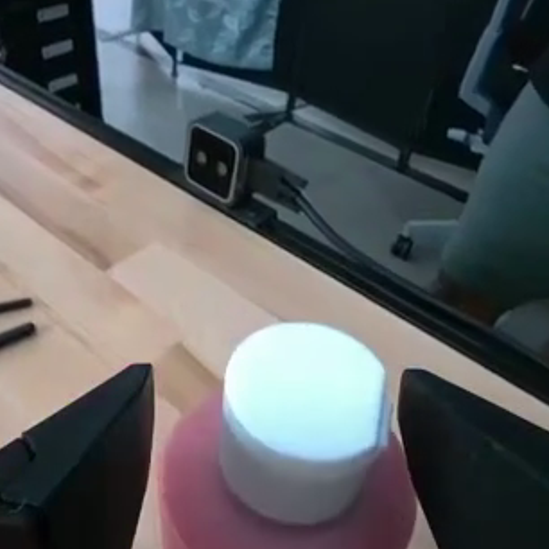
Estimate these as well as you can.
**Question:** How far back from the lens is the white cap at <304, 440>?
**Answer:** 9.1 centimetres.

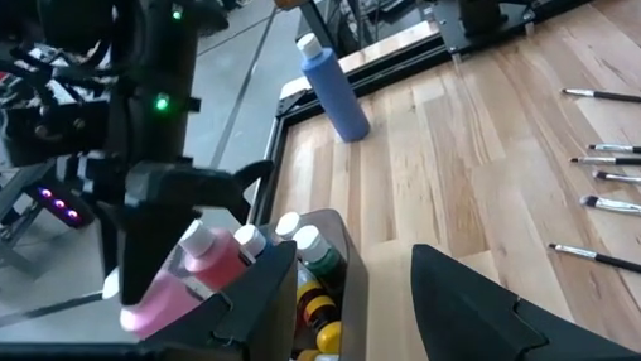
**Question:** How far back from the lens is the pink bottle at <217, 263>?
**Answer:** 35.1 centimetres.

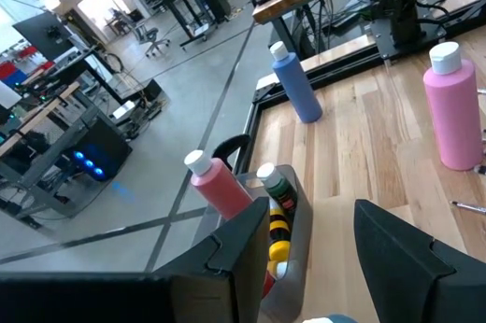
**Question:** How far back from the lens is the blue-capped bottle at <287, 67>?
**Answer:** 54.9 centimetres.

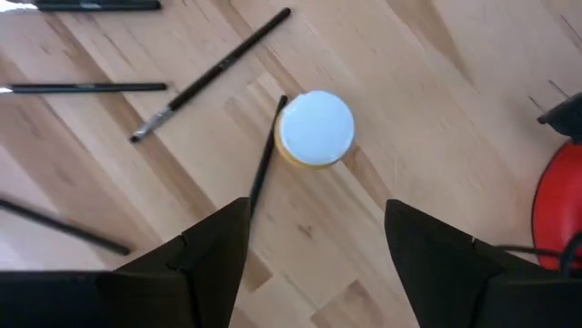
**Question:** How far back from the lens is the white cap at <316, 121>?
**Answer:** 10.6 centimetres.

